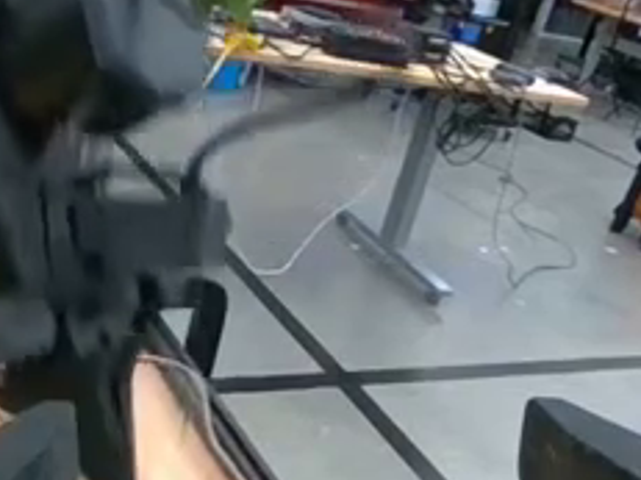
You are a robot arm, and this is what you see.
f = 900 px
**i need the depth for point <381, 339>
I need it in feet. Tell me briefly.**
Depth: 8.8 ft.

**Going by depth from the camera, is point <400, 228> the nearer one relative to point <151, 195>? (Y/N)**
N

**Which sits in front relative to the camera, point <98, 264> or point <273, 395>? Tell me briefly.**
Looks like point <98, 264>.

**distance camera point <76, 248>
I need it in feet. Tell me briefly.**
1.2 ft or so.

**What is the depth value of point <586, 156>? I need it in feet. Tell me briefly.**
Roughly 17.5 ft from the viewpoint.

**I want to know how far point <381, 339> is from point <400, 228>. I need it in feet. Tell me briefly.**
About 2.3 ft.

